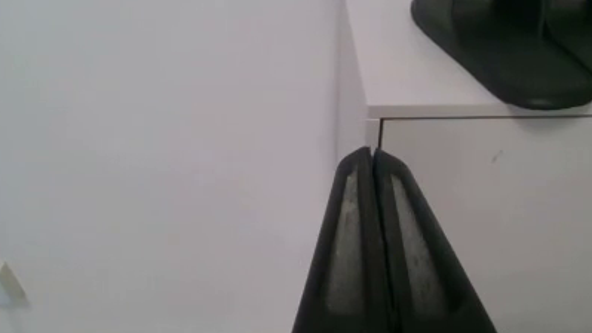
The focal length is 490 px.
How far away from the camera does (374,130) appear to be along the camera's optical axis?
0.278 m

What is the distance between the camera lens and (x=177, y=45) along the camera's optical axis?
515 mm

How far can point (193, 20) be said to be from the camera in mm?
501

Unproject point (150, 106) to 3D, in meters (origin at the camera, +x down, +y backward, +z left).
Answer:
(-0.067, -0.556, 0.163)

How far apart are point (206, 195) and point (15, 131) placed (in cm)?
22.6

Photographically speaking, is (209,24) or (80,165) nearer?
(209,24)

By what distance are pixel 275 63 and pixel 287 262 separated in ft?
1.009

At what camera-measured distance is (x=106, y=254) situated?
2.274ft

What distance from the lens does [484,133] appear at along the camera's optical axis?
282 mm

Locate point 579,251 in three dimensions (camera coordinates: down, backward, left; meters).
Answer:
(0.065, -0.351, -0.214)

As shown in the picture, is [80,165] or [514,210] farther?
[80,165]

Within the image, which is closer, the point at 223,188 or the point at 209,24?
the point at 209,24

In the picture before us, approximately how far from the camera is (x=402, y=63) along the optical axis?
1.024 ft

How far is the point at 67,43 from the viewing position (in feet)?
1.689

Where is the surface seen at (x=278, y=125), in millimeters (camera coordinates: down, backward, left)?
(-47, -568, 22)

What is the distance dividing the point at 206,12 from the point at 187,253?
345mm

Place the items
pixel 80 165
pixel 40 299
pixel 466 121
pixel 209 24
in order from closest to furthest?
pixel 466 121, pixel 209 24, pixel 80 165, pixel 40 299

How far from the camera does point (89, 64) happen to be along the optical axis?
528 millimetres

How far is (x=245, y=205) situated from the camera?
0.640 meters

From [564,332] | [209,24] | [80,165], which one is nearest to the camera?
[564,332]

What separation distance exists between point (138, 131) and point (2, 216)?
23.7 centimetres

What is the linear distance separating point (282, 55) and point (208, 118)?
114 mm

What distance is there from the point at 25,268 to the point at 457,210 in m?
0.636
